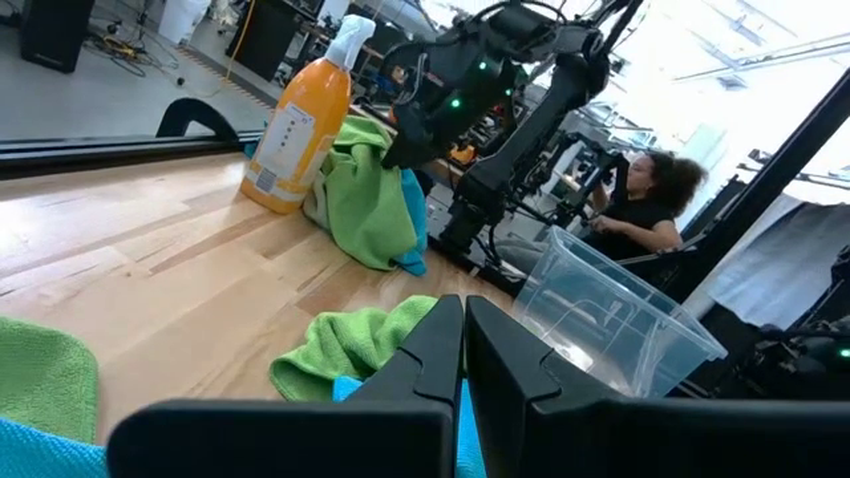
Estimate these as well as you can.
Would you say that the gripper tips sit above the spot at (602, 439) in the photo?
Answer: Yes.
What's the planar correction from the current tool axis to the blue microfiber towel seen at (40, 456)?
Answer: Left by 16.6 cm; down by 8.4 cm.
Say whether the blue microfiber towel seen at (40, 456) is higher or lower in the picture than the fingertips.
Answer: Lower.
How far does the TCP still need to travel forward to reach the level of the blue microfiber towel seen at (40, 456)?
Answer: 3.5 cm.
